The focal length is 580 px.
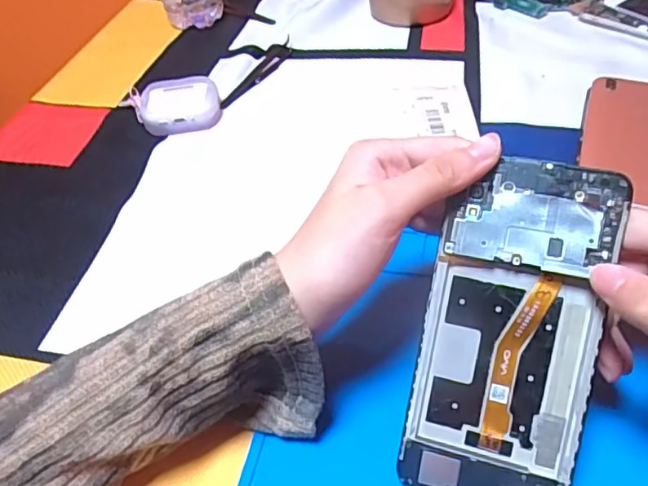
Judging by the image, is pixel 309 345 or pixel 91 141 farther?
pixel 91 141

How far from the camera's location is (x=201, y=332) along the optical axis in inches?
9.30

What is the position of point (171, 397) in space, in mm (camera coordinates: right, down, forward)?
(-65, 66, 245)

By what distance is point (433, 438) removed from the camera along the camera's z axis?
0.840 ft

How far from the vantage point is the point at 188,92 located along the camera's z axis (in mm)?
491

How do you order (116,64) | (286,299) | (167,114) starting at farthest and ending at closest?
1. (116,64)
2. (167,114)
3. (286,299)

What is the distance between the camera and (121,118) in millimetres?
511

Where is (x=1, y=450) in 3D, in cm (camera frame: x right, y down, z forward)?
(-13.0, 8.4, 23.3)

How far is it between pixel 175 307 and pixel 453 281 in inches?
4.71

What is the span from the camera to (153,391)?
23.9 cm

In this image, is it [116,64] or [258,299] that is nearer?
[258,299]

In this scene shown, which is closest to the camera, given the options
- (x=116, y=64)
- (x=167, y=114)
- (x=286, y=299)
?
(x=286, y=299)

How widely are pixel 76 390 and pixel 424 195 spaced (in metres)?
0.16

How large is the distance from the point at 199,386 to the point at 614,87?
40.6 cm

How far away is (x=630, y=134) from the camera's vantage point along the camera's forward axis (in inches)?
16.81

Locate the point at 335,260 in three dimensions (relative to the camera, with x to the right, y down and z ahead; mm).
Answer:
(5, 7, 230)

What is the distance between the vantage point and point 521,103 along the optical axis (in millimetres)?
487

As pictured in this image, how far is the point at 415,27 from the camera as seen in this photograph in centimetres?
59.7

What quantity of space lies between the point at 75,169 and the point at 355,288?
13.12 inches

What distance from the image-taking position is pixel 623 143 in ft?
1.38

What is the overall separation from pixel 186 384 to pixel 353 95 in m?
0.33

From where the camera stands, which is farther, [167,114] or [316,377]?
[167,114]

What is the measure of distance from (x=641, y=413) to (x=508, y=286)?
0.10 m
